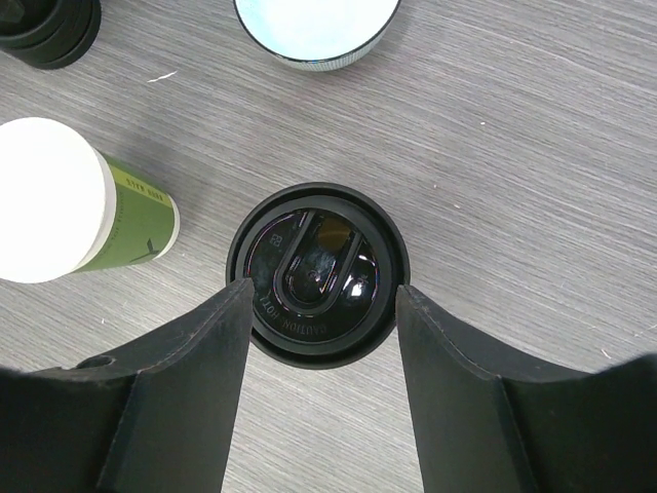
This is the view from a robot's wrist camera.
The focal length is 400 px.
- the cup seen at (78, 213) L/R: Left
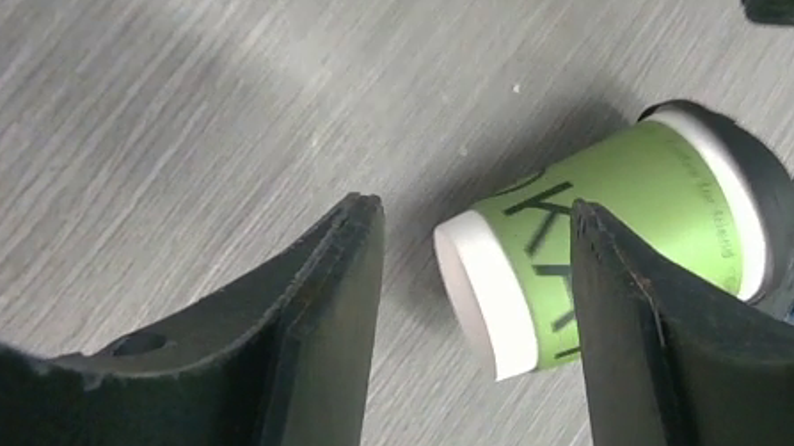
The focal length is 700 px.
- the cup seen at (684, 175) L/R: Right
